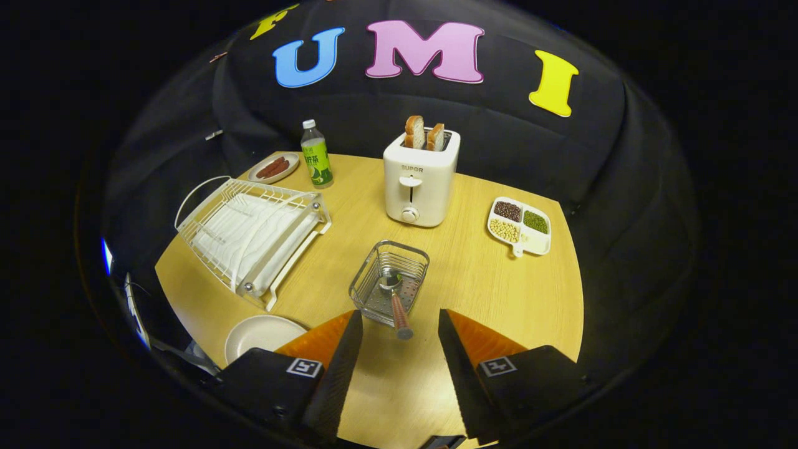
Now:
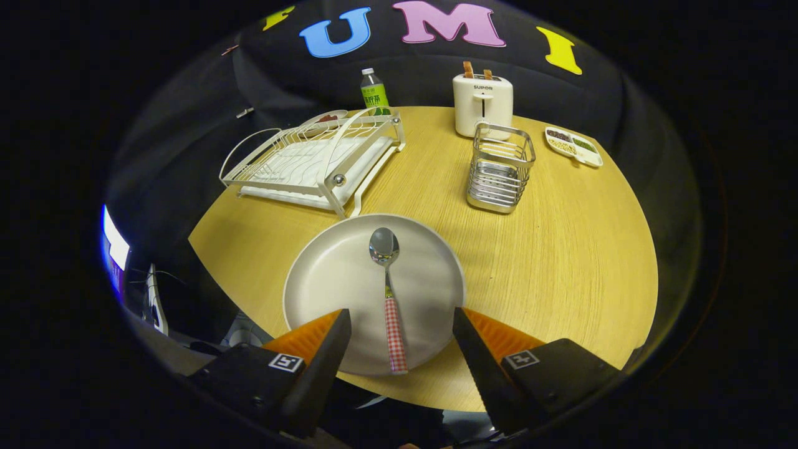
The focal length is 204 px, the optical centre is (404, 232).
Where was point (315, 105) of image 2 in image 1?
[277, 137]
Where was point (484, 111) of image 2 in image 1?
[412, 196]
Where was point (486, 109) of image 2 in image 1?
[414, 194]
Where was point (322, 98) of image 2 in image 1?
[283, 130]
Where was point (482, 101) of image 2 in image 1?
[409, 187]
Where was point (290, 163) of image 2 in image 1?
[232, 222]
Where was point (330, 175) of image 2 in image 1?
[242, 282]
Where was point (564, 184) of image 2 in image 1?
[482, 288]
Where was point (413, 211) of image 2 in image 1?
[313, 312]
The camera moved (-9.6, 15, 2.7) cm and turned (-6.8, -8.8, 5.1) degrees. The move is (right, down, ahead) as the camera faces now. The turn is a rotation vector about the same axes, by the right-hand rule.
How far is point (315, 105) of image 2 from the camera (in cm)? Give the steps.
Same point in image 1: (277, 137)
Lens distortion: too large to triangulate
Estimated depth ≈ 71.0 cm
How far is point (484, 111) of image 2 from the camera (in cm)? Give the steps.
Same point in image 1: (412, 196)
Lens distortion: too large to triangulate
Estimated depth ≈ 30.1 cm
